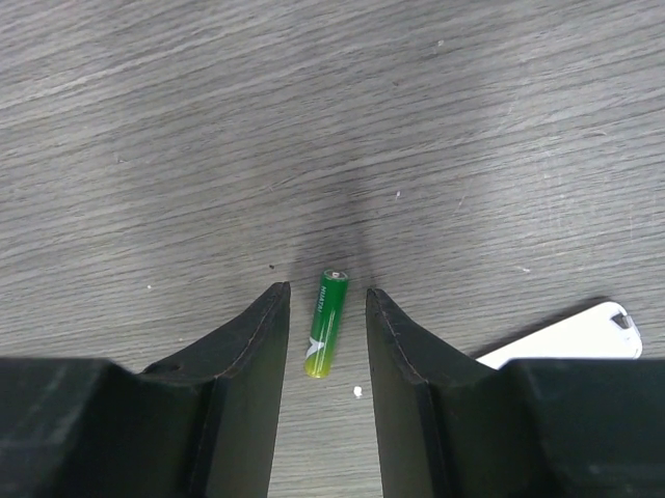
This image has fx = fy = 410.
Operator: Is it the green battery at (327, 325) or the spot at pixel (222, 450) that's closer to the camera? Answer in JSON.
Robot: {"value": "spot at pixel (222, 450)"}
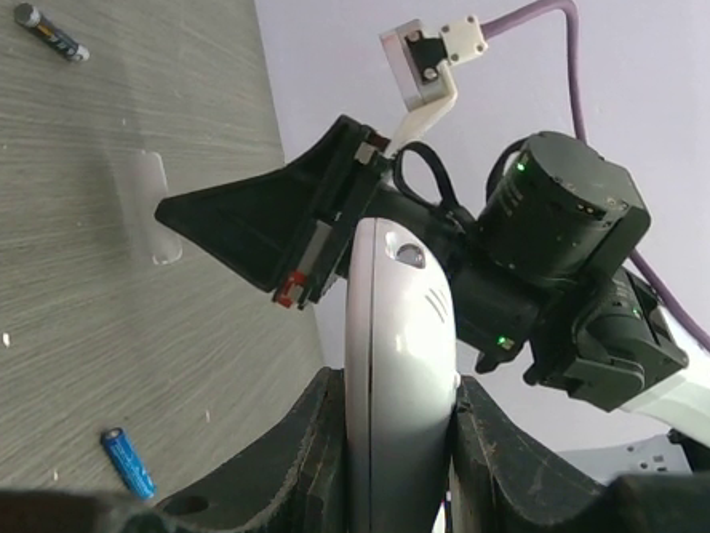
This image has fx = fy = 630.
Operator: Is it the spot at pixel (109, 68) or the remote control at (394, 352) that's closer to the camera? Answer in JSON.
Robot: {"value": "remote control at (394, 352)"}
